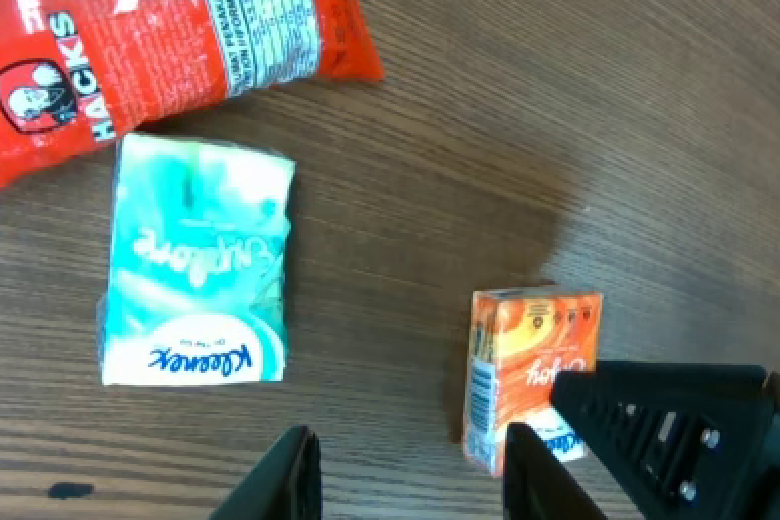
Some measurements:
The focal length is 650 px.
Please give the three-axis offset from the jaws to the red snack bag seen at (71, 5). Round it. Reply in plain English.
For the tool tip to get to the red snack bag, move it 8 centimetres left, 5 centimetres up and 10 centimetres forward.
What's the forward offset of the green tissue pack from the fingertips along the tool axis? Round it. Reply in plain English.
Projected onto the approach axis, the distance from the fingertips to the green tissue pack comes to 9 centimetres.
lateral offset of the green tissue pack from the gripper fingers? Round it. Reply in plain English.
The left/right displacement of the green tissue pack relative to the tool tip is 6 centimetres left.
